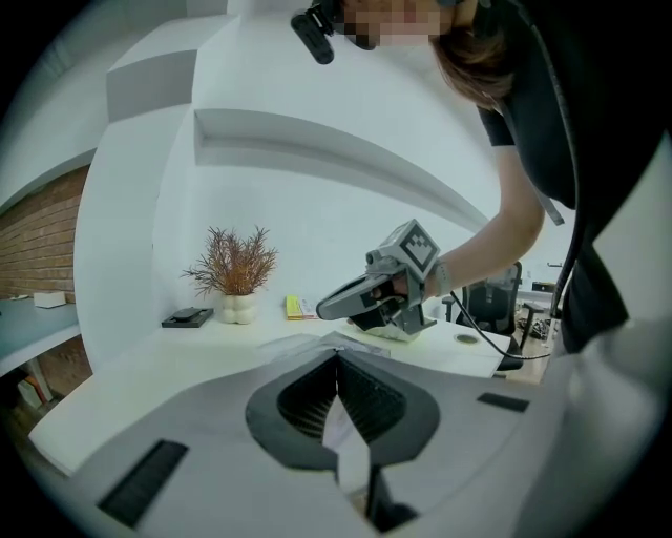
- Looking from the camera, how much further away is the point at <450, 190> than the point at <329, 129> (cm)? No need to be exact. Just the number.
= 36
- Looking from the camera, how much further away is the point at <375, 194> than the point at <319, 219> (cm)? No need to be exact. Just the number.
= 11
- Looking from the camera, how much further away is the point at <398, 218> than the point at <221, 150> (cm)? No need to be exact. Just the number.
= 37
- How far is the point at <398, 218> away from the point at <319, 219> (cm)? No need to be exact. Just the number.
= 47
